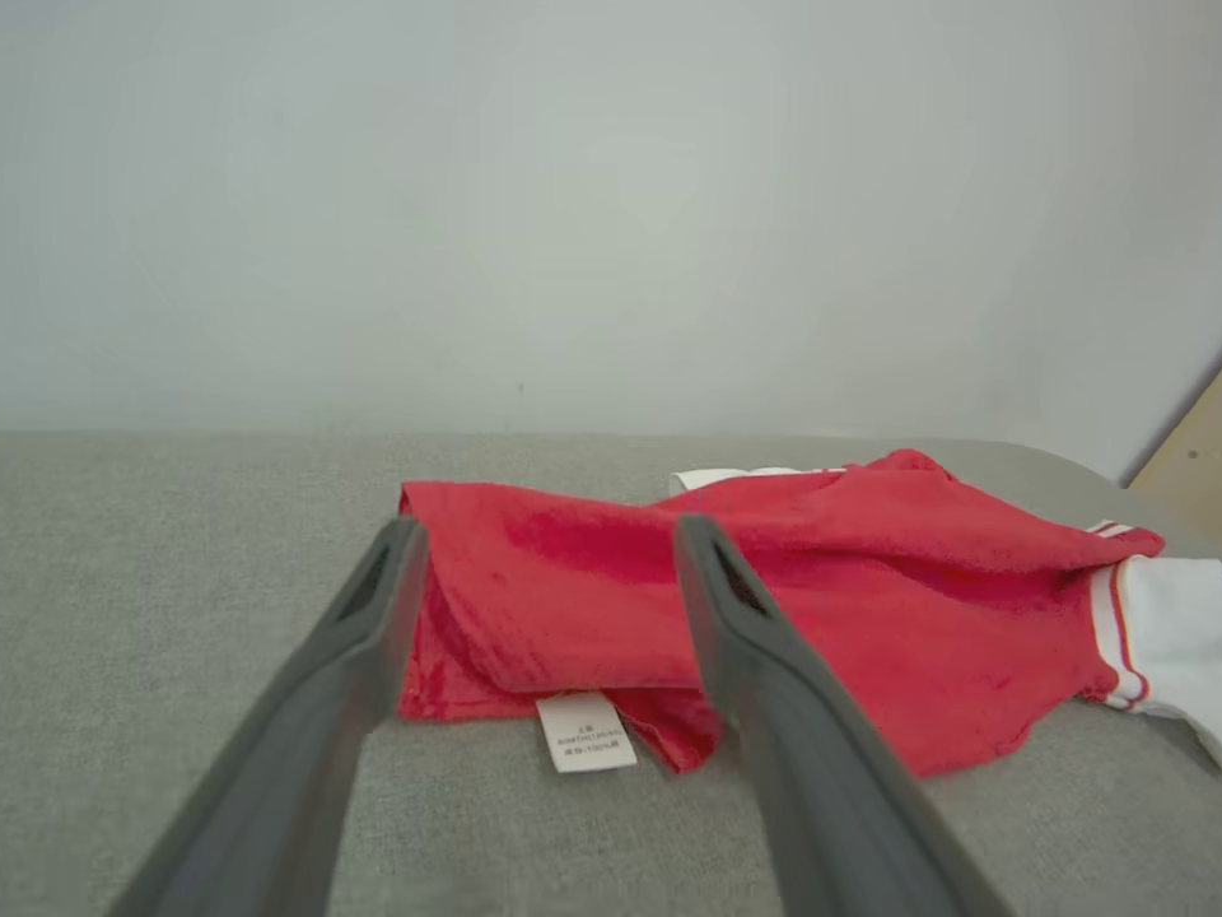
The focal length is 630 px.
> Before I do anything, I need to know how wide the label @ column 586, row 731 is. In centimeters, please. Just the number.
2.7
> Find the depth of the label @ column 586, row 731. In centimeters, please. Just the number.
20.0
